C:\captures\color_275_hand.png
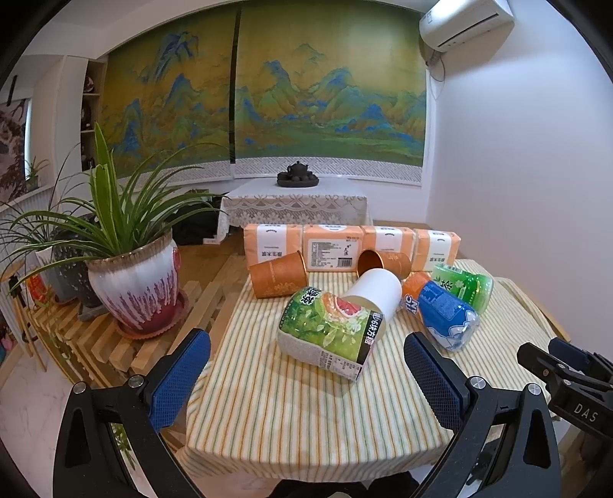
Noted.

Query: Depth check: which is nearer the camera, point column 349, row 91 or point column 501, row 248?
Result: point column 501, row 248
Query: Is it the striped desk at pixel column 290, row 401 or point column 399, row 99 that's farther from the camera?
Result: point column 399, row 99
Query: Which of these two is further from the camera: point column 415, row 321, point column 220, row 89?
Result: point column 220, row 89
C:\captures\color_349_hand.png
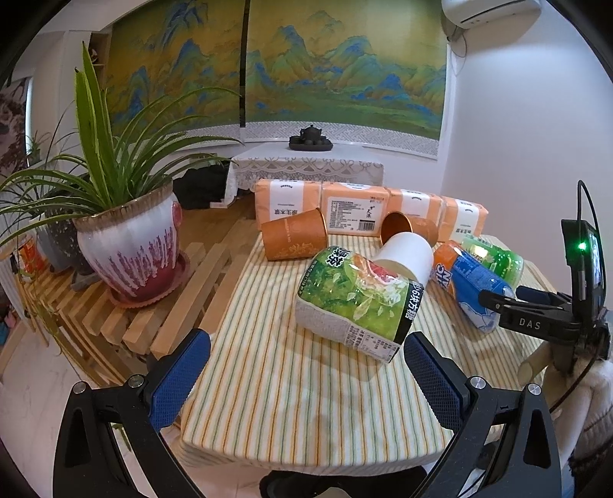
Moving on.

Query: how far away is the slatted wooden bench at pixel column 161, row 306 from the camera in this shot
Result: 28 cm
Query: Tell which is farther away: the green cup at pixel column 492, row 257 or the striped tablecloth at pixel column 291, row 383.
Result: the green cup
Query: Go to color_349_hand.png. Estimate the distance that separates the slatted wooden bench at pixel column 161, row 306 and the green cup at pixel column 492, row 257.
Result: 50 cm
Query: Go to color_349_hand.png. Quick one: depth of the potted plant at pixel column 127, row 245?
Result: 21 cm
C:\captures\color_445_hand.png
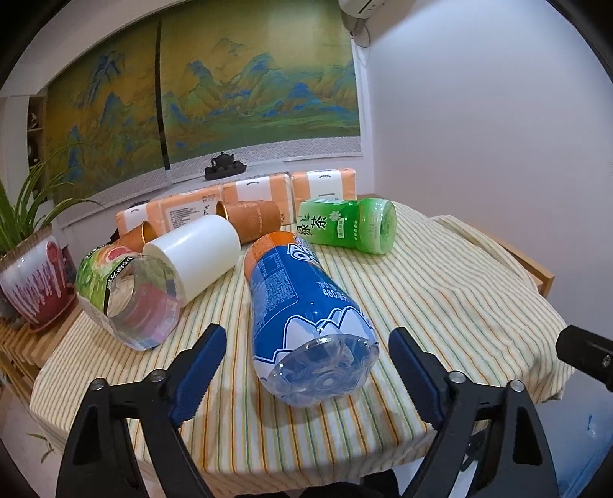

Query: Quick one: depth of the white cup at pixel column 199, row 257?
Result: 21 cm
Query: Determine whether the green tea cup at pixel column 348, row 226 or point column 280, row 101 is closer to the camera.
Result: the green tea cup at pixel column 348, row 226
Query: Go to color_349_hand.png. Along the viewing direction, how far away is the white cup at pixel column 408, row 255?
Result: 24 cm
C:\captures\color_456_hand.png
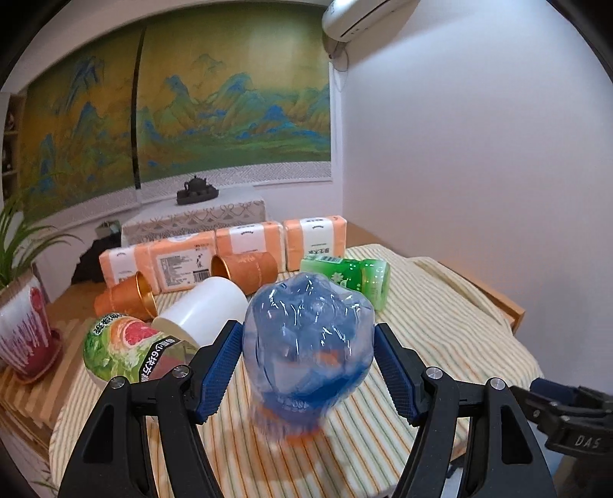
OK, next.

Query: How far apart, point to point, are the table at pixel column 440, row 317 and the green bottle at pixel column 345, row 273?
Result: 15 cm
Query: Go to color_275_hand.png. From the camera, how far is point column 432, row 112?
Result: 143 cm
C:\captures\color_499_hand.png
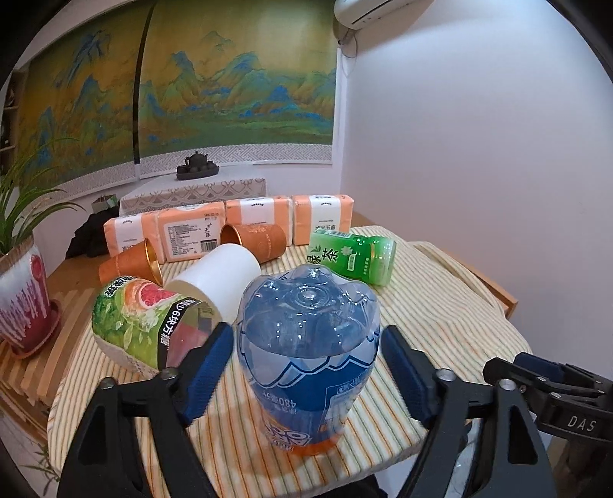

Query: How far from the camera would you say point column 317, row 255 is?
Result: 33 cm
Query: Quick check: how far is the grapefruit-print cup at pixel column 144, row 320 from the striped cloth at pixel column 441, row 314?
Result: 32 cm
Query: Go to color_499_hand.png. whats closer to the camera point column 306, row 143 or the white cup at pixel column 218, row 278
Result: the white cup at pixel column 218, row 278
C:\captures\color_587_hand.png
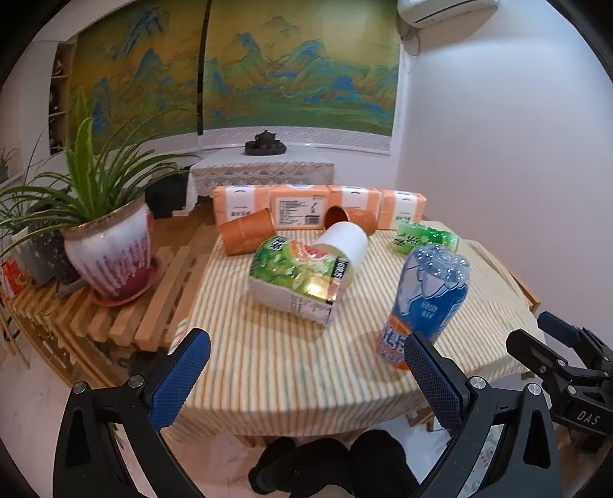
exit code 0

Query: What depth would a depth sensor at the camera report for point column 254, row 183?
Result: 108 cm
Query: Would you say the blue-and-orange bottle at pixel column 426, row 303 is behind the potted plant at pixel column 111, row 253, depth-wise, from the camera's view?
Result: no
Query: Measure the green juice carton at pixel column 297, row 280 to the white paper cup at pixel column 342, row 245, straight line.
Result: 9 cm
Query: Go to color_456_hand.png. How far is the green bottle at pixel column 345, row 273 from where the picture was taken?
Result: 30 cm
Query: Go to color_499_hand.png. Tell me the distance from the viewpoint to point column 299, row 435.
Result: 11 cm
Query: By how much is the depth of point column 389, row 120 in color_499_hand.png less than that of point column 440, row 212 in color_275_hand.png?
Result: 42 cm
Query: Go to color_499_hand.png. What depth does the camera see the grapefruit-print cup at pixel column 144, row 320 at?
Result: 13 cm
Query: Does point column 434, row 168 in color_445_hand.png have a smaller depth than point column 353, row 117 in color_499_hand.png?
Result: yes
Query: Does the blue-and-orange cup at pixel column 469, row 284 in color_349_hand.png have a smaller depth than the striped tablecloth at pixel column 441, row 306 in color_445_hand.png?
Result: no
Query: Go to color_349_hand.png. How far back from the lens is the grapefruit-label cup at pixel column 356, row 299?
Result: 18 cm
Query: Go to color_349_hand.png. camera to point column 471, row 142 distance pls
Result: 116 cm
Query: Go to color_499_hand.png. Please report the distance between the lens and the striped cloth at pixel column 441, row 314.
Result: 27 cm
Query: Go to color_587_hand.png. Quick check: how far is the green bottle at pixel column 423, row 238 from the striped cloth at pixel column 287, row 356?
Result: 31 cm
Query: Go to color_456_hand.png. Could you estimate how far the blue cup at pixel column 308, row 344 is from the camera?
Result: 8 cm
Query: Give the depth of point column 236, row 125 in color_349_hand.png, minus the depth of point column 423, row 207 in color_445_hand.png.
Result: 29 cm
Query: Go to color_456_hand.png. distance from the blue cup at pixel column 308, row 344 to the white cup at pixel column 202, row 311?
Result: 16 cm
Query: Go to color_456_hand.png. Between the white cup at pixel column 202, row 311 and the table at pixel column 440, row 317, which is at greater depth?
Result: the table
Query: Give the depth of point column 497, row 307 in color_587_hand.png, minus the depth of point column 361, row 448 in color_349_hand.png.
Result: 16 cm
